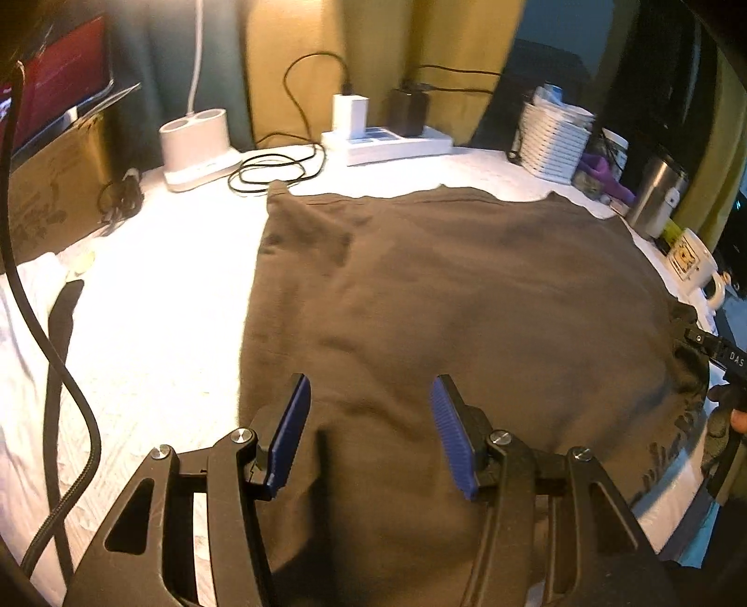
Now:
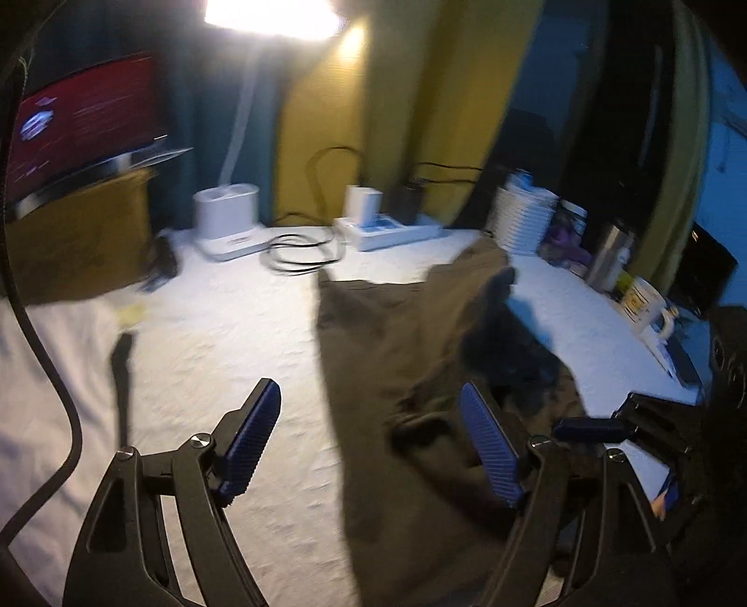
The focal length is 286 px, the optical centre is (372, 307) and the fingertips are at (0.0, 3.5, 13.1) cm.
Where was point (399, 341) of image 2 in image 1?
[363, 267]
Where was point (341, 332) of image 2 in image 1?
[290, 257]
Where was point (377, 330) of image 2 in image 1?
[338, 254]
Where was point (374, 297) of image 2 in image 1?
[337, 212]
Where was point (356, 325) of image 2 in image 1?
[311, 248]
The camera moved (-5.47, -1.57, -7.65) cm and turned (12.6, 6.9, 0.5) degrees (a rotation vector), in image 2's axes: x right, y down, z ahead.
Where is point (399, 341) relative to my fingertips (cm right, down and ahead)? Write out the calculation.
Same point in image 1: (363, 267)
Lens distortion: small
Without the rotation = (363, 267) rotated by (-12.6, -6.9, -0.5) degrees = (328, 330)
Parallax in x = 328 - 399 = -71 px
Pixels from centre = 328 - 372 = -44 px
Depth = (focal length * move right - pixels from centre * move ahead) / parallax = (286 * (-5.47) - (-44) * (-7.65)) / (-71) = (-1564.42 - 336.6) / (-71) = -1901.02 / (-71) = 26.8 cm
Right of the camera = (x - centre x) * depth / focal length = (399 - 372) * 26.8 / 286 = 2.5 cm
Down from the camera = (y - centre y) * depth / focal length = (341 - 307) * 26.8 / 286 = 3.2 cm
From the fingertips = (right, down, depth) - fingertips = (2.5, 3.2, 26.8) - (0.0, 3.5, 13.1) = (2.5, -0.3, 13.7) cm
Between the fingers? no
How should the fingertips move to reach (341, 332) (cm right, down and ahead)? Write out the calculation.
Same point in image 1: (290, 257)
Lens distortion: small
Without the rotation = (290, 257) rotated by (-12.6, -6.9, -0.5) degrees = (252, 321)
Parallax in x = 252 - 341 = -89 px
Pixels from centre = 252 - 372 = -120 px
Depth = (focal length * move right - pixels from centre * move ahead) / parallax = (286 * (-5.47) - (-120) * (-7.65)) / (-89) = (-1564.42 - 918) / (-89) = -2482.42 / (-89) = 27.9 cm
Right of the camera = (x - centre x) * depth / focal length = (341 - 372) * 27.9 / 286 = -3.0 cm
Down from the camera = (y - centre y) * depth / focal length = (332 - 307) * 27.9 / 286 = 2.4 cm
From the fingertips = (right, down, depth) - fingertips = (-3.0, 2.4, 27.9) - (0.0, 3.5, 13.1) = (-3.0, -1.1, 14.8) cm
Between the fingers? no
